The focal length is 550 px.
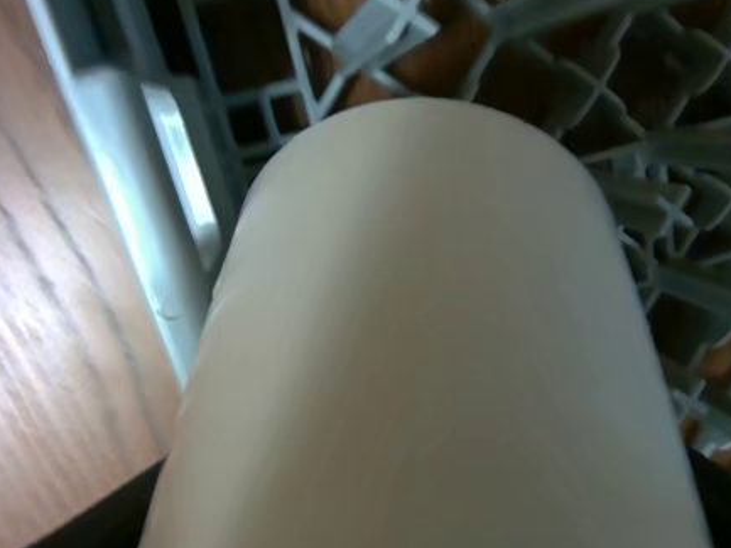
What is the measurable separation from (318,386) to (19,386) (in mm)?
180

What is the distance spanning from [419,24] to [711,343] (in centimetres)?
18.0

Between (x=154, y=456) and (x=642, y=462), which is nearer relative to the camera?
(x=642, y=462)

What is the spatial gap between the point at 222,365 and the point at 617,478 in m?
0.05

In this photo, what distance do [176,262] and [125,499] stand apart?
0.164 ft

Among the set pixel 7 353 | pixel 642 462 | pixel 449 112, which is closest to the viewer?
pixel 642 462

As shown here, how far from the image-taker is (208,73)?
0.17 meters

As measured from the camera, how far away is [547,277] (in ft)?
0.24

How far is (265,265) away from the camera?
0.275 ft

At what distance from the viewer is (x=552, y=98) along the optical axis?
18.8cm

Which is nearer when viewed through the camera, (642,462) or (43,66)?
(642,462)

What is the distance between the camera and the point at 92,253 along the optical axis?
7.66 inches

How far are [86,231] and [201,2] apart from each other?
0.276 feet

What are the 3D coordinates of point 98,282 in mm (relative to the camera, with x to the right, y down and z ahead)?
(-91, 3, 197)

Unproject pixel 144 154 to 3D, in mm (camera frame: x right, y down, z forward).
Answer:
(-40, -22, 104)

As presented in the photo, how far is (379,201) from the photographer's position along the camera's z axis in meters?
0.08

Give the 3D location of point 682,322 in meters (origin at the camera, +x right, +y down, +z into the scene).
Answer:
(0.140, 0.022, 0.228)

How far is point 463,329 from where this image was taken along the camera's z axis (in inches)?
2.64

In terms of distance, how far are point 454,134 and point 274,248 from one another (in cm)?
3.4

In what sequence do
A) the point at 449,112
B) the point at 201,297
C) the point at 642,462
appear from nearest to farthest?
the point at 642,462
the point at 449,112
the point at 201,297

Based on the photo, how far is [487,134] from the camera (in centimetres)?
8.9

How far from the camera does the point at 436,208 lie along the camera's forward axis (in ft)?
0.26

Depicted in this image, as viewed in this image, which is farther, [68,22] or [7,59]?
[7,59]
